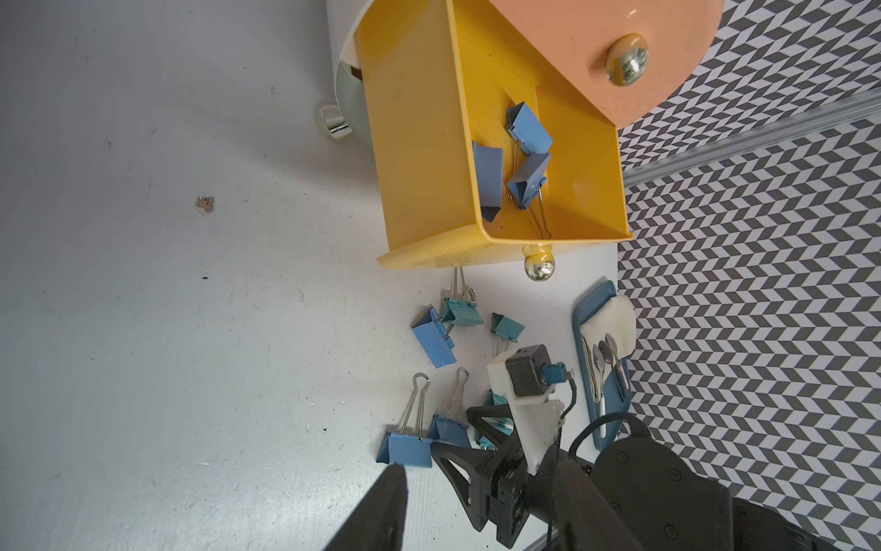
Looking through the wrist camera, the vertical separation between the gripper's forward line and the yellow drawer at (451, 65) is 0.110 m up.
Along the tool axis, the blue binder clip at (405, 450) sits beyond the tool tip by 0.133 m.
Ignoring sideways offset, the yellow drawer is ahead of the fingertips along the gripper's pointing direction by 0.093 m.
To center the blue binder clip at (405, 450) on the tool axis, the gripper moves 0.057 m left and 0.164 m down.
